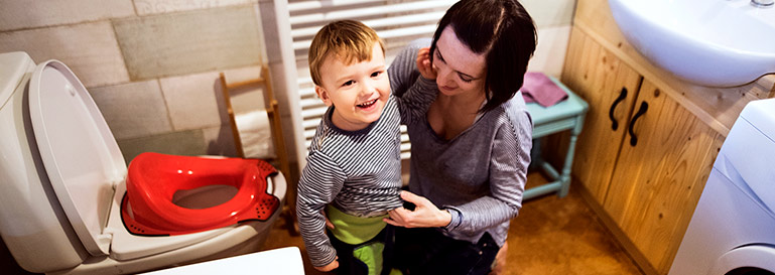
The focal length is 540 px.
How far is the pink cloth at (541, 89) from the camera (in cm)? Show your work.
Edge pixels: (521, 92), (567, 92)
Physical size ≈ 15.4 cm
Apparent size = 567 - 521 = 46 px
Depth = focal length * physical size / apparent size = 540 * 15.4 / 46 = 180.8 cm
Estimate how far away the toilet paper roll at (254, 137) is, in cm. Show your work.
Edge pixels: (252, 110), (261, 158)
Physical size ≈ 15.3 cm
Apparent size = sqrt((261 - 252)^2 + (158 - 110)^2) = 49 px
Depth = focal length * physical size / apparent size = 540 * 15.3 / 49 = 168.6 cm
